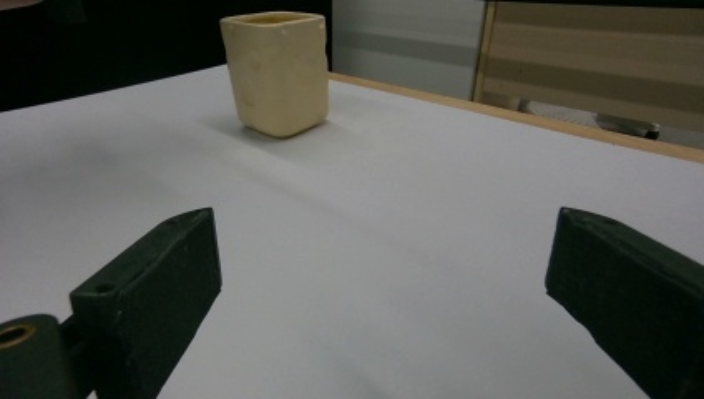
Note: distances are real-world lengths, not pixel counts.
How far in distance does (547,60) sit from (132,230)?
56.79 inches

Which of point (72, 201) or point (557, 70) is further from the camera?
point (557, 70)

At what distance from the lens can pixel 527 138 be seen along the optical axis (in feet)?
1.189

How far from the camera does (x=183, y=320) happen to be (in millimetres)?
75

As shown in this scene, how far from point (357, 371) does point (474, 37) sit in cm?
148.4

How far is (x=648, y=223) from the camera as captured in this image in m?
0.243

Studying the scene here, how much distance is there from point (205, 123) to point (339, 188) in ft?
0.712

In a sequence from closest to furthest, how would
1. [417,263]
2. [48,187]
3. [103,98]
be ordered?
[417,263]
[48,187]
[103,98]

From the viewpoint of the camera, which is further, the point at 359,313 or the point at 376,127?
the point at 376,127

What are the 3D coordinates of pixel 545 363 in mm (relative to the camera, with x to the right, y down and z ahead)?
(86, 73, 159)

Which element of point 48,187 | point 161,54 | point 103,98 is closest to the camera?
point 48,187

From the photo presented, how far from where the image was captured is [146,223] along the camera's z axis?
0.254 m

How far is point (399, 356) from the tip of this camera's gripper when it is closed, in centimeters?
8.4

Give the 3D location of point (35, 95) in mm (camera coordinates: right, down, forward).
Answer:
(-653, -214, 741)

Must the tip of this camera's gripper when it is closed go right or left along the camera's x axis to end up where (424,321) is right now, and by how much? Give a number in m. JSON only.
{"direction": "right", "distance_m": 0.027}

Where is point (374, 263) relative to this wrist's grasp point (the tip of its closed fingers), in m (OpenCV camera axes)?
(0.005, 0.032, 0.104)

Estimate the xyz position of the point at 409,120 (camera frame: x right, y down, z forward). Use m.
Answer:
(0.066, -0.090, 0.413)

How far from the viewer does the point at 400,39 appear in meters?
1.580

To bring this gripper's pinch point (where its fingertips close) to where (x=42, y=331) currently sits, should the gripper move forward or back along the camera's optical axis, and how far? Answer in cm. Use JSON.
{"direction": "back", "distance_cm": 5.6}

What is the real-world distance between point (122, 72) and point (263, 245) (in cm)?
84.6

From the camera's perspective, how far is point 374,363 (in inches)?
6.35

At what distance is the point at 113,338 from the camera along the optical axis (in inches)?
2.32

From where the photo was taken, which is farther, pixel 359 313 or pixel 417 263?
pixel 417 263

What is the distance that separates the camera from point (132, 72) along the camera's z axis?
86.0cm

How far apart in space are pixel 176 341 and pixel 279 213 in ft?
0.625

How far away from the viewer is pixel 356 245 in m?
0.230

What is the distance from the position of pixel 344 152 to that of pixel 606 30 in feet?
4.075
